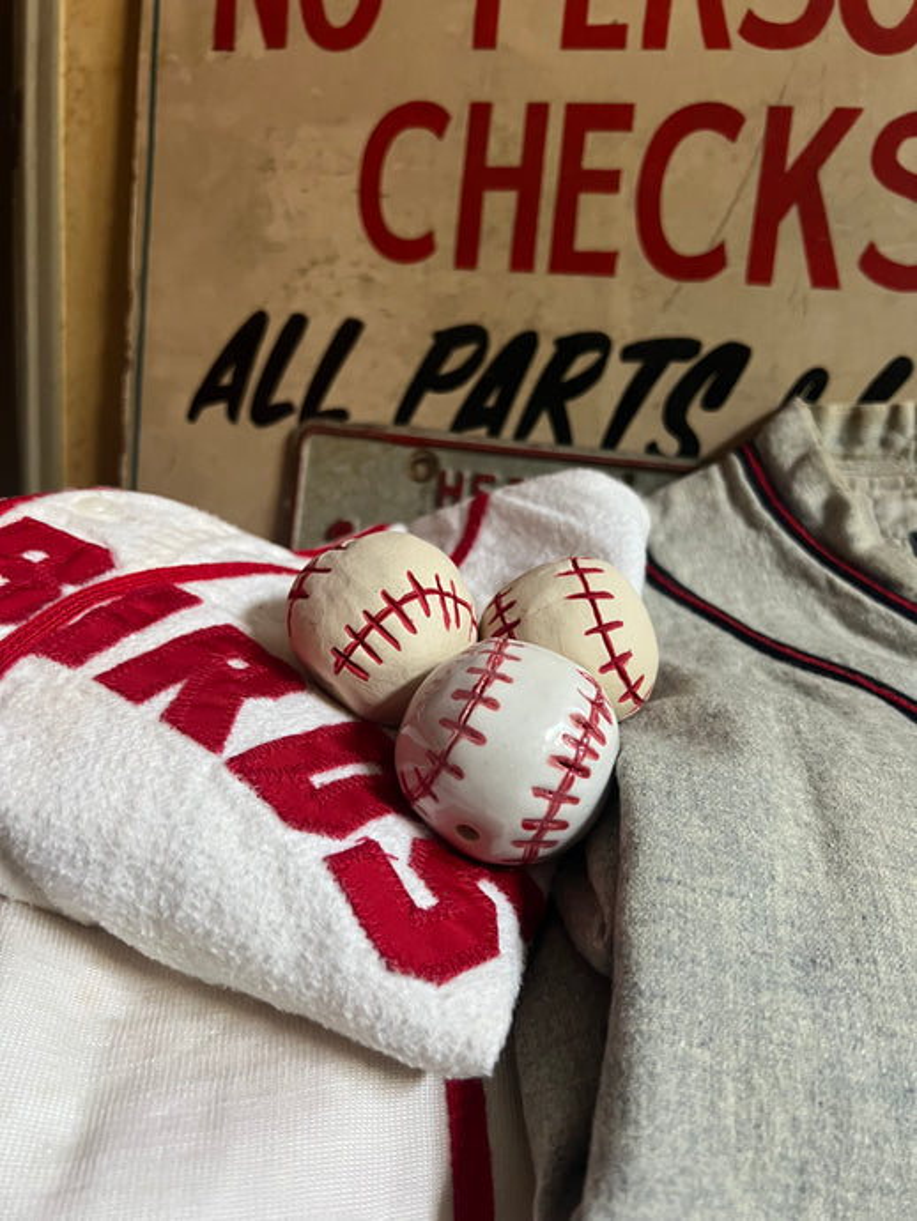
The white ceramic baseball @ (507, 751) is how far from the camera in metres?
Its depth is about 0.436 m.
What is the distance between the camera and the red letter on towel @ (438, 922) in metres?
That's 0.425 m.
how far away is the spot at pixel (648, 917) from the camera in this shot
(in metres)
It's roughly 0.415 m from the lens.
Between the red letter on towel @ (438, 922) and the white ceramic baseball @ (507, 751), what's the distance in metres?
They're about 0.055 m apart.
is the spot at pixel (668, 876) closer than 0.31 m to the camera
(yes/no)
no
Tell me the distance between the camera and the spot at pixel (101, 818). (in metres)
That's 0.431 m.
The spot at pixel (648, 917) from the spot at pixel (101, 818), distance in metres?
roughly 0.165 m
Estimate the distance that separates the spot at pixel (62, 685) and the spot at pixel (668, 876). (in metres)
It's about 0.202 m.
